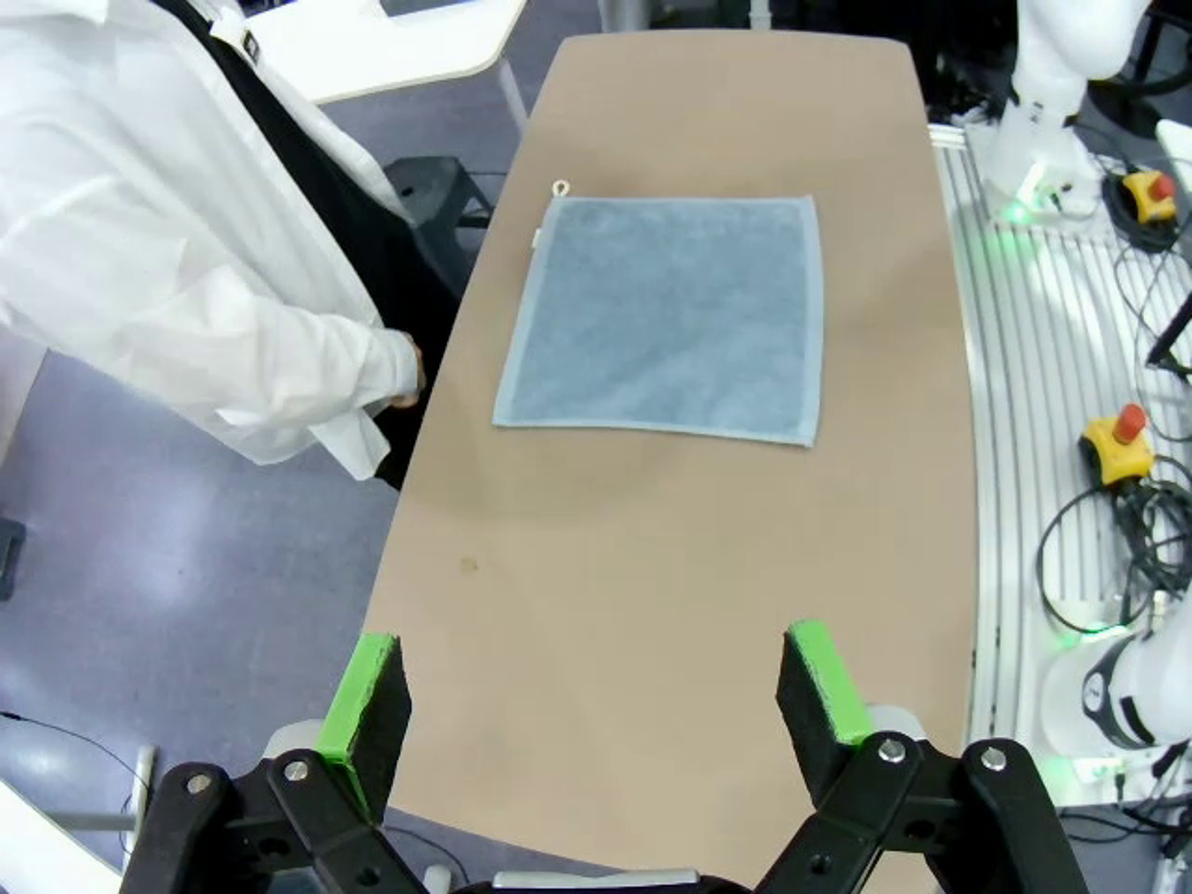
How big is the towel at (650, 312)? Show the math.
Real size ~ 35.2 cm
Endpoints: (521, 304), (822, 323)
Size in pixels = sqrt((822 - 521)**2 + (323 - 304)**2) = 302 px
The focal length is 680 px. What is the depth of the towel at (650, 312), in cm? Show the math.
Depth = focal length * real size / size in pixels = 680 * 35.2 / 302 = 79.3 cm
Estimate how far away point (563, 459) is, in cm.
70.2
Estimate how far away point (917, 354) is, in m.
0.671
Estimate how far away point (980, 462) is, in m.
0.747
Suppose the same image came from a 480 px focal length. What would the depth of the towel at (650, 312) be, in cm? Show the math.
Depth = focal length * real size / size in pixels = 480 * 35.2 / 302 = 55.9 cm
